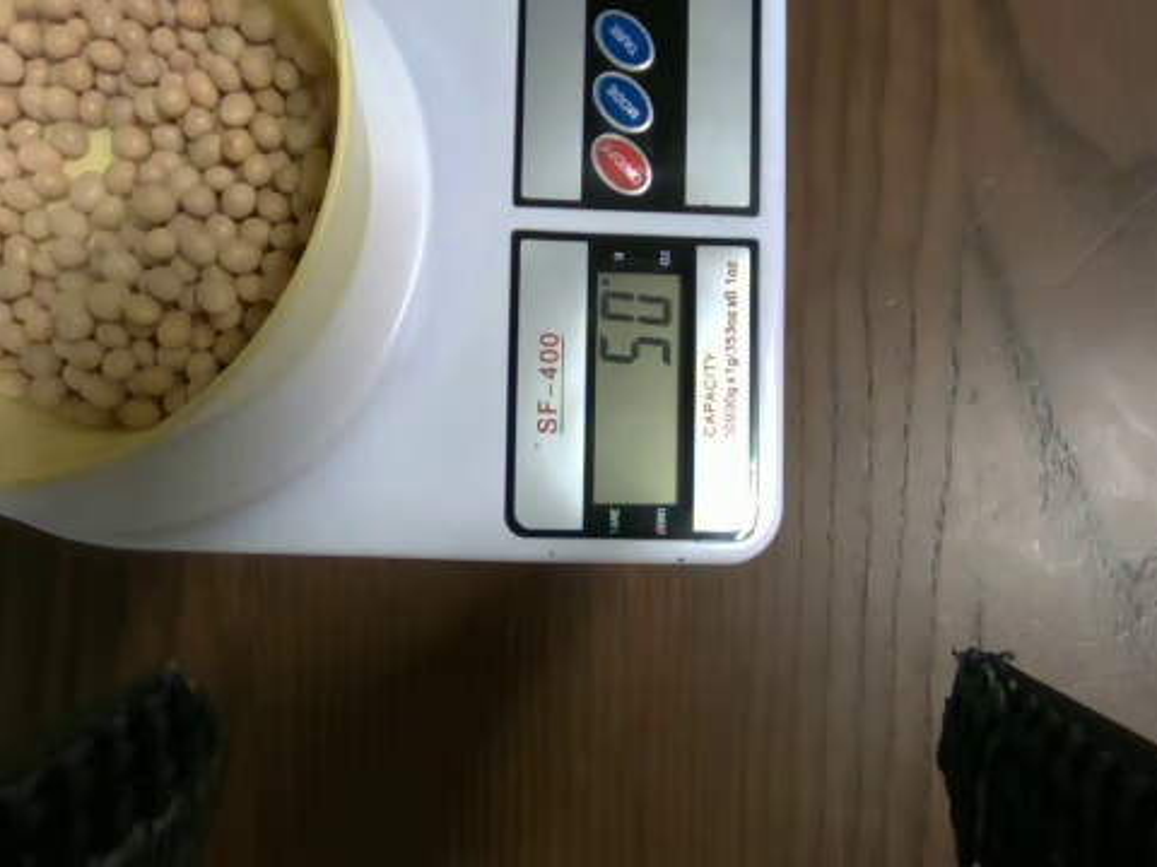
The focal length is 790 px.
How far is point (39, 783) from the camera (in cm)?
6.9
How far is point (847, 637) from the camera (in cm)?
18.6
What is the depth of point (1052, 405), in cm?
18.6
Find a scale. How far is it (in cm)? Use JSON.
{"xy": [524, 413], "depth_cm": 17.4}
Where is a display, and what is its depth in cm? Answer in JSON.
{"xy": [637, 297], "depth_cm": 17.6}
